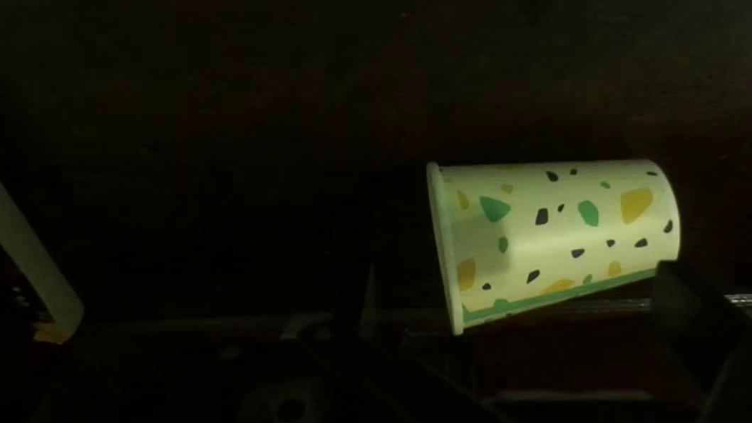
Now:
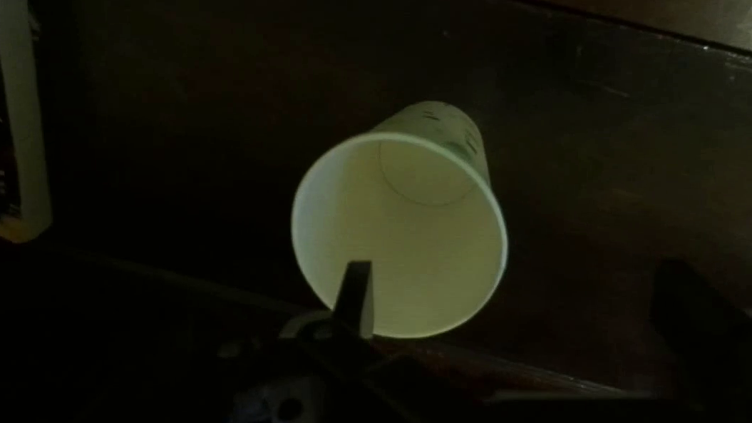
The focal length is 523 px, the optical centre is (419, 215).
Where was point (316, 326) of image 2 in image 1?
on the gripper
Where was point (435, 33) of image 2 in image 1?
[394, 18]
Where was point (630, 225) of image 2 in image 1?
[661, 148]
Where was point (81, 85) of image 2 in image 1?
[51, 181]
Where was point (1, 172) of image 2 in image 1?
[16, 290]
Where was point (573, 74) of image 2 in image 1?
[561, 14]
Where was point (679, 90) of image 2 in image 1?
out of view
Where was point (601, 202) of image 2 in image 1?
[624, 136]
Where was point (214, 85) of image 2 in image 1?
[182, 142]
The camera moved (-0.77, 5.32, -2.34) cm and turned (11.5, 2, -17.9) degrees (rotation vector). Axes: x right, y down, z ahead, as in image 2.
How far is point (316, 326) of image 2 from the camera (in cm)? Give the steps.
In image 1: it moves with the camera, so can't triangulate
Depth ≈ 11.6 cm
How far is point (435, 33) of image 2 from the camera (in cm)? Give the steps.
In image 1: (394, 18)
Lens distortion: small
Without the rotation = (394, 18) rotated by (-11.5, -2, 17.9) degrees = (421, 128)
Parallax in y = 128 − 33 = 95 px
Pixels from centre = 128 − 215 = -87 px
Depth = (focal length × move down − pixels from centre × move ahead) / parallax = (523 × 5.32 − (-87) × (-2.34)) / 95 = (2782.36 − 203.58) / 95 = 2578.78 / 95 = 27.1 cm
